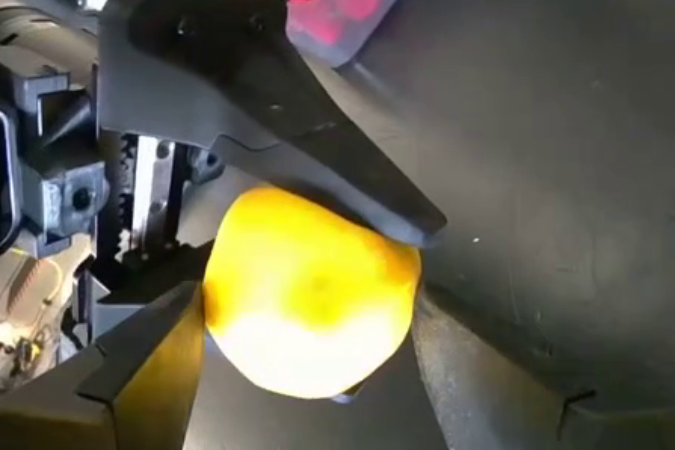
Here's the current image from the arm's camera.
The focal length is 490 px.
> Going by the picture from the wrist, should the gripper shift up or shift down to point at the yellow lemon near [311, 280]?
up
